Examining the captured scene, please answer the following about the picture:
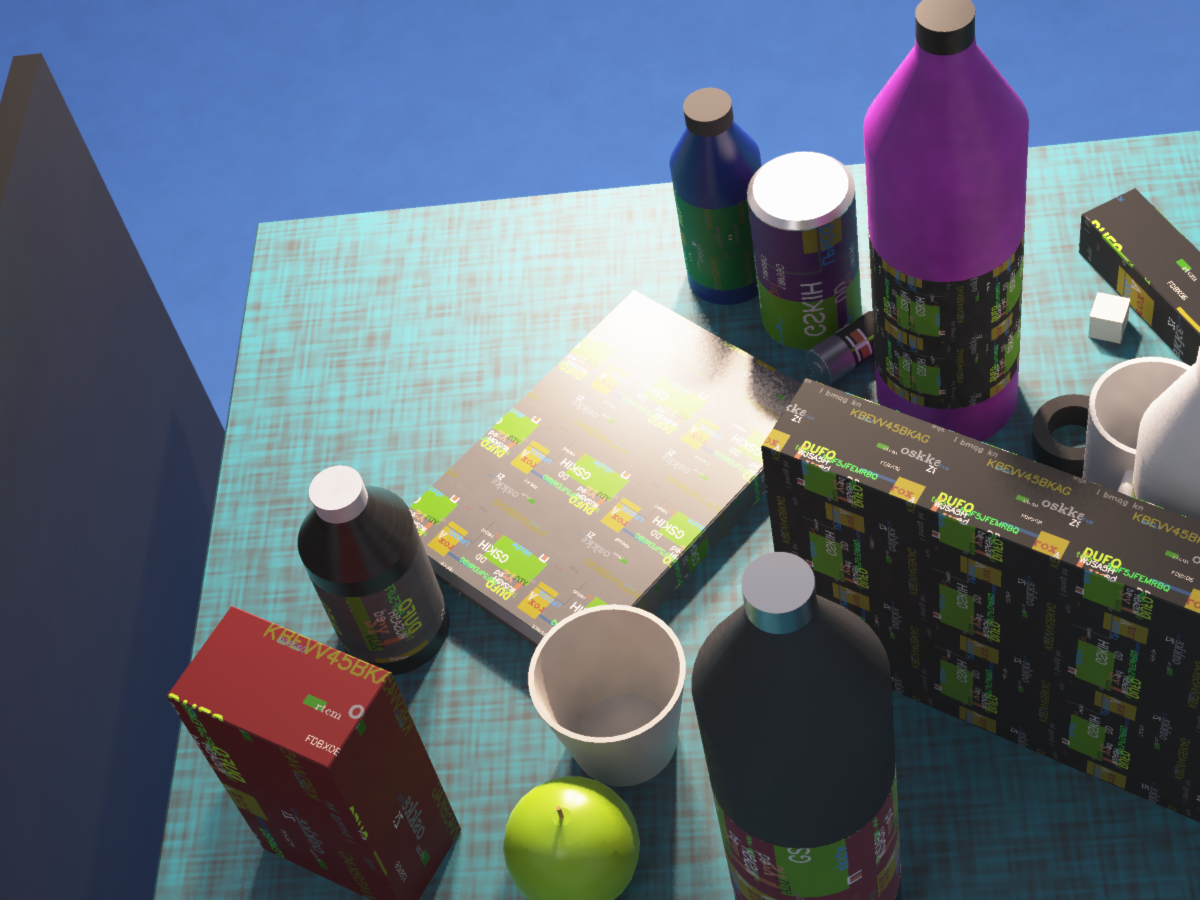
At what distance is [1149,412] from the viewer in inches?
38.01

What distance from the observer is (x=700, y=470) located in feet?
3.916

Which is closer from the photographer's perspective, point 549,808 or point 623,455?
point 549,808

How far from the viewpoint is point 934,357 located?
114.0cm

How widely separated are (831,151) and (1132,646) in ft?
5.703

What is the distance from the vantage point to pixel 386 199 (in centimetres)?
267.6

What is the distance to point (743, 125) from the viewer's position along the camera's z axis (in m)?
2.663

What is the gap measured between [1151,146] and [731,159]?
1.056 feet

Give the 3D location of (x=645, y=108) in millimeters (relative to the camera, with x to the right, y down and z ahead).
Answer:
(63, -475, 2711)

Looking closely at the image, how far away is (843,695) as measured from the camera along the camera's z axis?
2.708 feet

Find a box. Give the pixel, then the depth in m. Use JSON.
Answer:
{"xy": [318, 757], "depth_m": 0.937}

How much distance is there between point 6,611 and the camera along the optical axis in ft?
3.869

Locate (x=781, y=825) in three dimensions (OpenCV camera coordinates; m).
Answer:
(0.082, 0.169, 0.878)

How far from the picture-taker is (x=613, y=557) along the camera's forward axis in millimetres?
1164

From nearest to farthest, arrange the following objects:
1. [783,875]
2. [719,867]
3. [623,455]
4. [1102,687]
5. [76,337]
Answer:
[783,875], [1102,687], [719,867], [623,455], [76,337]

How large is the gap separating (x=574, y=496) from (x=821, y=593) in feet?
0.632

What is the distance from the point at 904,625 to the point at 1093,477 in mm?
155

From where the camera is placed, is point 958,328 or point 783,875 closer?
point 783,875
